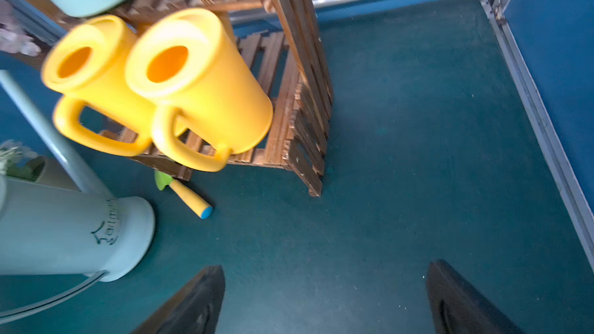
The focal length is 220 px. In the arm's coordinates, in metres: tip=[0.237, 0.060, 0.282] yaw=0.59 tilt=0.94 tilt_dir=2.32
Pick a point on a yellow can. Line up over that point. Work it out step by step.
Yellow can: at (188, 70)
Going straight down, the gripper lands at: (356, 280)
Gap right in the image ≈ -0.110 m
Gap up in the image ≈ 0.143 m
Image right, in the arm's axes = (cos(yaw), sin(yaw)) = (cos(0.59), sin(0.59)) = (0.831, 0.556)
Image up, in the arm's axes = (-sin(yaw), cos(yaw)) = (-0.556, 0.831)
Move = gap right × image right + gap up × image up = -0.110 × (0.831, 0.556) + 0.143 × (-0.556, 0.831) = (-0.171, 0.058) m
Goal = tip + move = (0.237, 0.060) + (-0.171, 0.058) = (0.066, 0.118) m
Length of the move = √((-0.171)² + 0.058²) = 0.181 m
Lined up before moving (within 0.02 m)? 0.181 ≥ 0.02, so no
